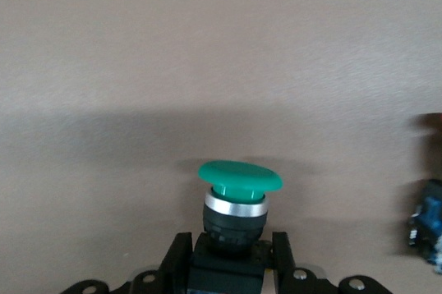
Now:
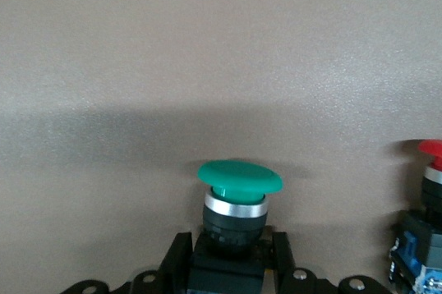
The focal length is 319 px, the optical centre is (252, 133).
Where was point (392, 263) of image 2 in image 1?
[413, 229]
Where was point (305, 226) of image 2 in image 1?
[332, 192]
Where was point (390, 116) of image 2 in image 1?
[415, 90]
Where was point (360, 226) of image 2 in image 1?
[384, 193]
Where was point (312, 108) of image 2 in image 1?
[342, 81]
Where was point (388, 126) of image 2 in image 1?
[412, 100]
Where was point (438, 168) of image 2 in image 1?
out of view
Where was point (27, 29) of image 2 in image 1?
[75, 2]
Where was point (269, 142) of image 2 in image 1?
[301, 112]
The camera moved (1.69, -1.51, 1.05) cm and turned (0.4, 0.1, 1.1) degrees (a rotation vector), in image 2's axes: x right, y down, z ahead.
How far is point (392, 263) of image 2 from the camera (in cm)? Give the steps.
In image 1: (413, 229)
Lens distortion: small
With the camera's turn undone = (413, 229) rotated by (-0.4, -0.1, -1.1) degrees = (414, 228)
Shift in y = 228 - 263 = -35 px
Pixels from centre = 228 - 133 = 95 px
Depth = (focal length × move down - pixels from centre × move ahead) / shift = (319 × (-1.51) - 95 × 1.05) / (-35) = (-481.69 - 99.75) / (-35) = -581.44 / (-35) = 16.6 cm
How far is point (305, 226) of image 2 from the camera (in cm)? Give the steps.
In image 1: (332, 192)
Lens distortion: small
With the camera's turn undone = (332, 192) rotated by (-0.4, -0.1, -1.1) degrees = (333, 193)
Shift in y = 193 - 226 = -33 px
Pixels from centre = 193 - 133 = 60 px
Depth = (focal length × move down - pixels from centre × move ahead) / shift = (319 × (-1.51) - 60 × 1.05) / (-33) = (-481.69 - 63) / (-33) = -544.69 / (-33) = 16.5 cm
